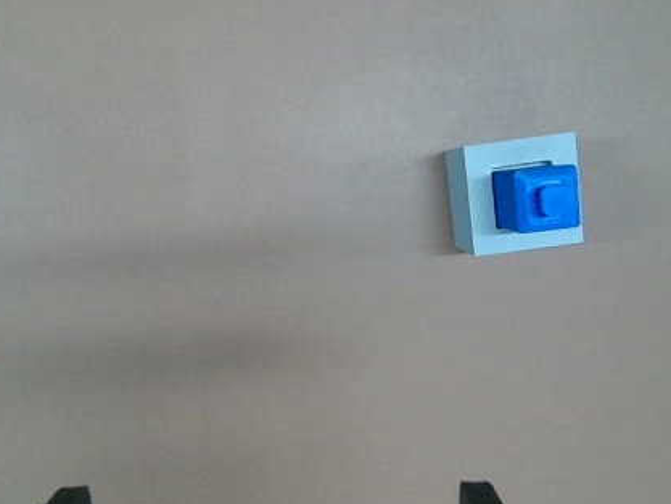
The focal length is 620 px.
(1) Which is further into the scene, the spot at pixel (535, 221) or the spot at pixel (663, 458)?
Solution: The spot at pixel (663, 458), by depth.
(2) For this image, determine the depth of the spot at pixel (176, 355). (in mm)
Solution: Estimated at 596 millimetres.
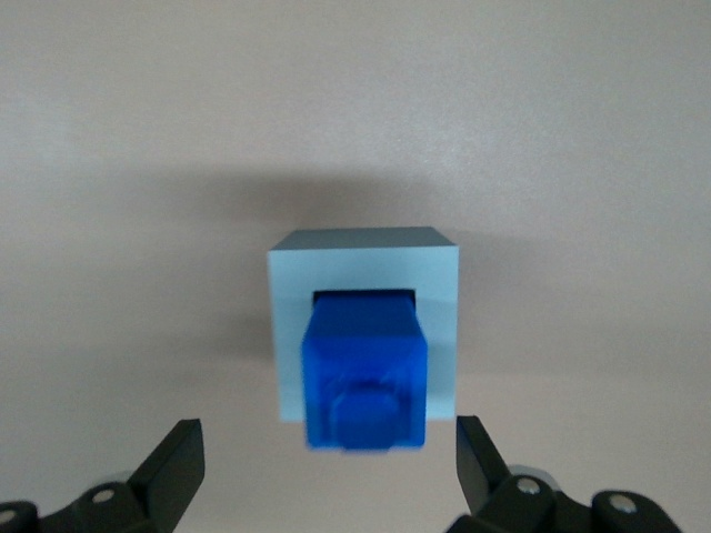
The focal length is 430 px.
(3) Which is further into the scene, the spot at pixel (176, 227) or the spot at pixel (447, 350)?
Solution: The spot at pixel (176, 227), by depth.
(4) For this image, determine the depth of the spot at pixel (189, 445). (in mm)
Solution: Estimated at 130 millimetres.
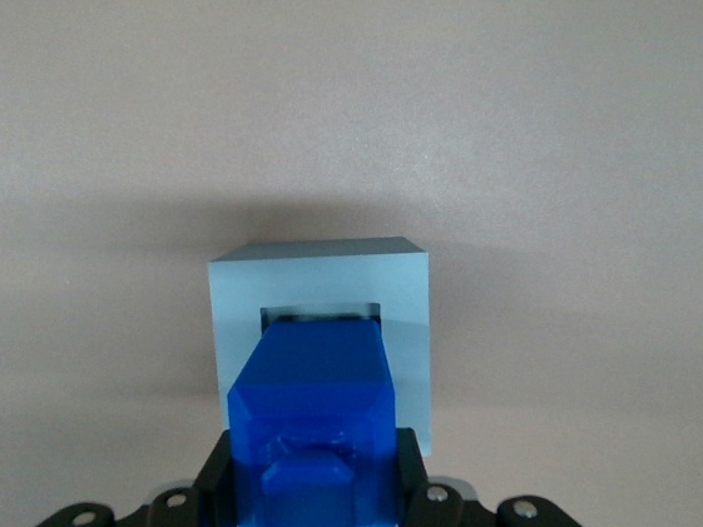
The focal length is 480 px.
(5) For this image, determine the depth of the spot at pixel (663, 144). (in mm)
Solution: Estimated at 276 millimetres.
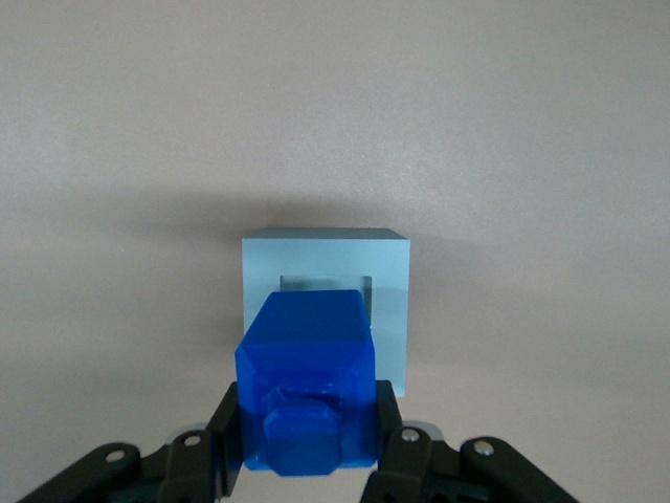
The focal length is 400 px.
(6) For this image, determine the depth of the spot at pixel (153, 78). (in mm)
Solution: Estimated at 279 millimetres.
